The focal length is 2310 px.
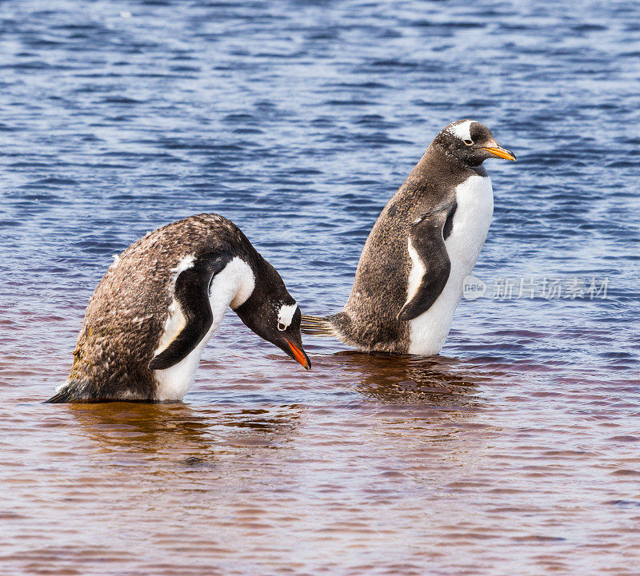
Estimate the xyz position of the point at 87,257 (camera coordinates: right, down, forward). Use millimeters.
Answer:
(-2128, -278, 21109)

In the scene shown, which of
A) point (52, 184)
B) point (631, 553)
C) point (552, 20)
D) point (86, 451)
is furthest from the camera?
point (552, 20)

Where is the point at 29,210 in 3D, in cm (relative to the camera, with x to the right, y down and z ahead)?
(-306, -82, 2423)

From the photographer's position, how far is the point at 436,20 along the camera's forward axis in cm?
4819

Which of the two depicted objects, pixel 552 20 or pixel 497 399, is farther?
pixel 552 20

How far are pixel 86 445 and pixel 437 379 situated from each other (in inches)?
153

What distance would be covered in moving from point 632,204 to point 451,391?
1088cm

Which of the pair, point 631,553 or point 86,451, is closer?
point 631,553

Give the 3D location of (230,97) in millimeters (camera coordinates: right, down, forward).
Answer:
(-1368, -2919, 35344)

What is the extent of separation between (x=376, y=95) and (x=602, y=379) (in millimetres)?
21171

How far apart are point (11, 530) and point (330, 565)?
4.88 feet

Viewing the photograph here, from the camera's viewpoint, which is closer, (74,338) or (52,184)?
(74,338)

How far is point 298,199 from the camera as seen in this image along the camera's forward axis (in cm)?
2592

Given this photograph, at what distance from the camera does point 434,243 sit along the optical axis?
16.3 meters

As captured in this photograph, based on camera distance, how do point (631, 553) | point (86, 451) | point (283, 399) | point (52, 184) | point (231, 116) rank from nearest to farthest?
1. point (631, 553)
2. point (86, 451)
3. point (283, 399)
4. point (52, 184)
5. point (231, 116)

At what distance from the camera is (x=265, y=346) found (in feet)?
56.1

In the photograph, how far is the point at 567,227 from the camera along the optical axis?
2406 cm

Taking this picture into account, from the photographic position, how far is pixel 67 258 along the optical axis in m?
20.9

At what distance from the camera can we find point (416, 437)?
13109 millimetres

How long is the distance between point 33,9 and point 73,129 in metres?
18.6

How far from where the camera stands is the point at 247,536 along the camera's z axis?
33.9ft

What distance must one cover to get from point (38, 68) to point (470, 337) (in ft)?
73.0

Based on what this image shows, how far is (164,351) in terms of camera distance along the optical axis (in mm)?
12984
